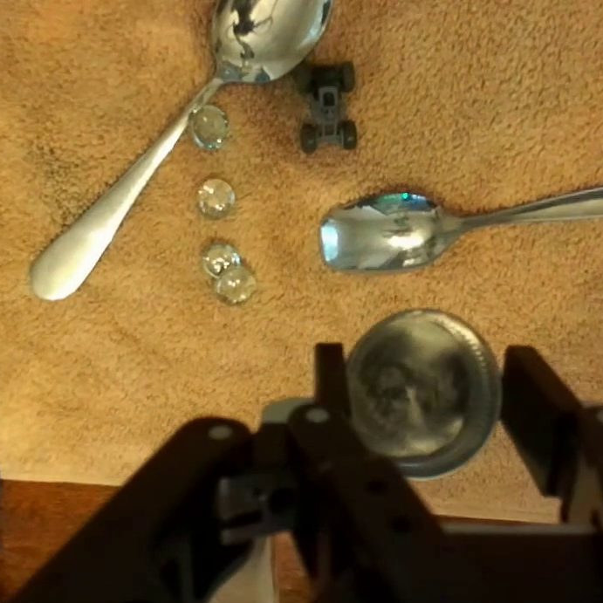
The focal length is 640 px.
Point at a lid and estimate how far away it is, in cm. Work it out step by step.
Position in the image: (422, 392)
Endpoints: (361, 337), (484, 443)
Size in pixels = √((484 − 361)² + (443 − 337)²) = 162 px
Physical size ≈ 4.6 cm
Depth = focal length × physical size / size in pixels = 640 × 4.6 / 162 = 18.2 cm
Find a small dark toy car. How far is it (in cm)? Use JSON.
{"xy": [328, 106], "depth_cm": 28.2}
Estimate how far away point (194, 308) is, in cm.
31.1
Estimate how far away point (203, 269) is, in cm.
30.9
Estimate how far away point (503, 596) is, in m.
0.080
